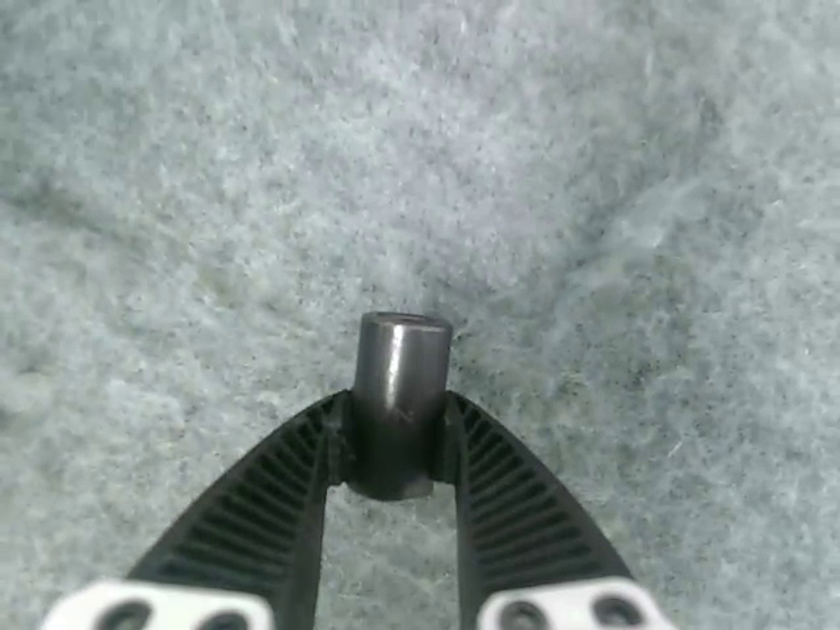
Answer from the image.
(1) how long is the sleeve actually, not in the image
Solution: approximately 3.8 cm
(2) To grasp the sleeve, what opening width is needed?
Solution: approximately 1.9 cm
